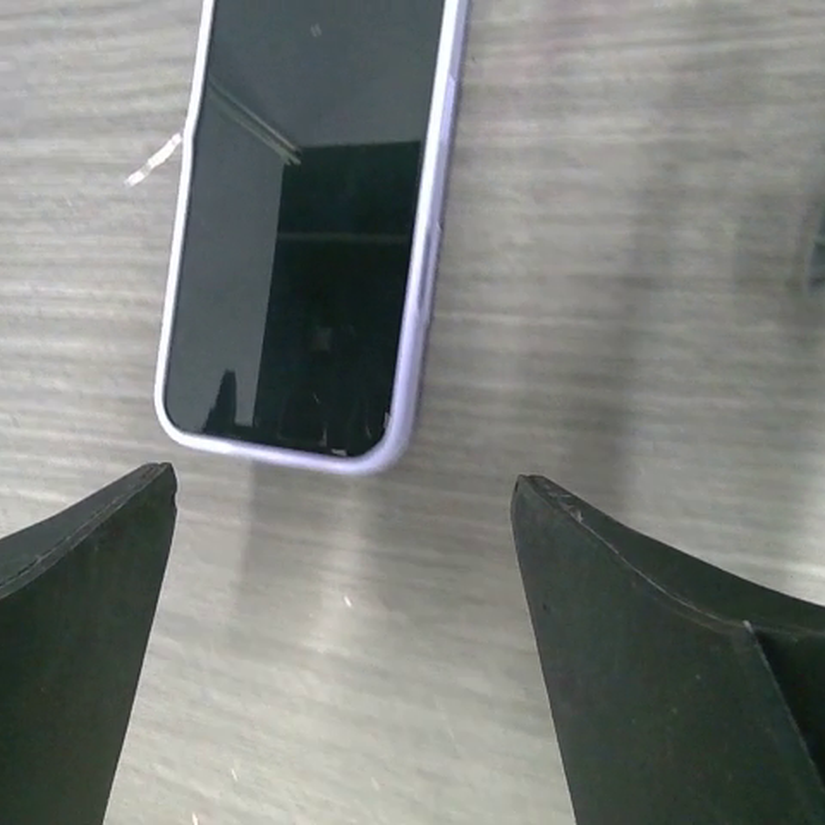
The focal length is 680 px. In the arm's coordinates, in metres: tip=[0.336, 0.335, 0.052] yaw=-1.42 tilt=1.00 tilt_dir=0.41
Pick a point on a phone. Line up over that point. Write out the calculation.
Phone: pixel (325, 98)
Spot straight below the gripper: (388, 488)
Offset right in the image ≈ -0.013 m
Offset up in the image ≈ 0.103 m
Image right, in the arm's axes = (cos(yaw), sin(yaw)) = (cos(-1.42), sin(-1.42)) = (0.150, -0.989)
Image up, in the arm's axes = (-sin(yaw), cos(yaw)) = (0.989, 0.150)
Move = offset right · image right + offset up · image up = -0.013 · (0.150, -0.989) + 0.103 · (0.989, 0.150) = (0.100, 0.028) m
Goal = tip + move = (0.336, 0.335) + (0.100, 0.028) = (0.436, 0.363) m
Length of the move = √(0.100² + 0.028²) = 0.104 m
Lined up to begin with (within 0.02 m)? 0.104 ≥ 0.02, so no
